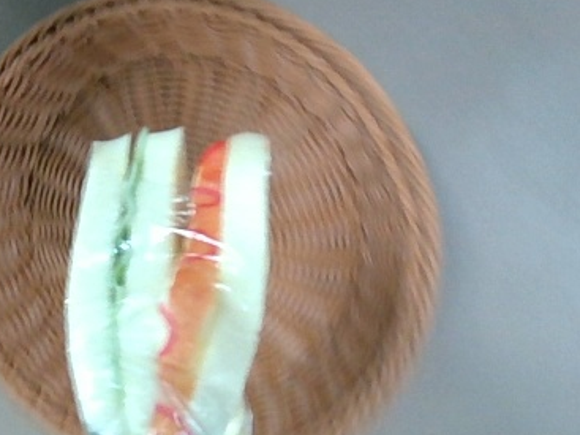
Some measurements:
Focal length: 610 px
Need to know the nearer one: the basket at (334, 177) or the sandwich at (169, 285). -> the sandwich
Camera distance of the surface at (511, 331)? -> ~38.5 centimetres
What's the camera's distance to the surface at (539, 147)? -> ~36.0 centimetres
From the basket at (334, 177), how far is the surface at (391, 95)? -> ~5.7 centimetres
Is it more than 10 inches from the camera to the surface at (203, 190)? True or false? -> false
